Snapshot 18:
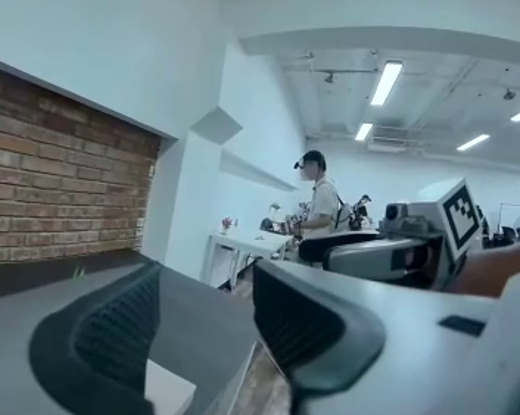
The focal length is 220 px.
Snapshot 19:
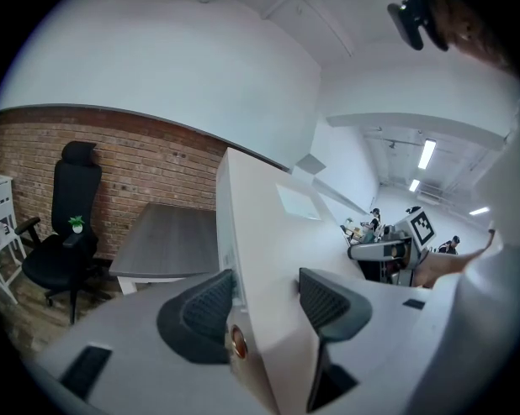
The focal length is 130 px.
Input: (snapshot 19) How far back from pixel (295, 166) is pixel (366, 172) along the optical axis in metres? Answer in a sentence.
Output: Along the depth axis, pixel (366, 172) lies beyond pixel (295, 166) by 1.440 m.
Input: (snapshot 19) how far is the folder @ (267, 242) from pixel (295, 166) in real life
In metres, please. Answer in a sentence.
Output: Taking depth into account, pixel (295, 166) and the folder @ (267, 242) are 1.419 m apart.
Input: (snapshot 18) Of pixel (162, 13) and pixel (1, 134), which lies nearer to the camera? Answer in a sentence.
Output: Of pixel (162, 13) and pixel (1, 134), the shallower in depth is pixel (1, 134).
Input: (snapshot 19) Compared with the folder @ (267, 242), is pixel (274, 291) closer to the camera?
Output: Yes
